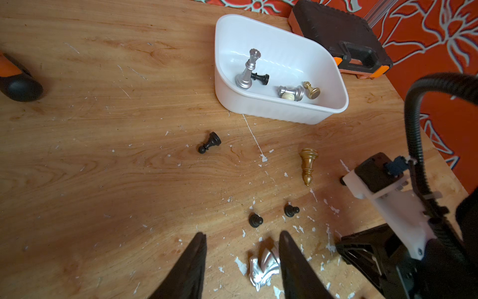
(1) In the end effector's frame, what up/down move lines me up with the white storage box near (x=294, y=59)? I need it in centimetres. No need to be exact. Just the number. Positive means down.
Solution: -8
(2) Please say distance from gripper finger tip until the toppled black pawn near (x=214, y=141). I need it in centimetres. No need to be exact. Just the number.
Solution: 16
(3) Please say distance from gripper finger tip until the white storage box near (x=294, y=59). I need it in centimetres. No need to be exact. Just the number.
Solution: 37
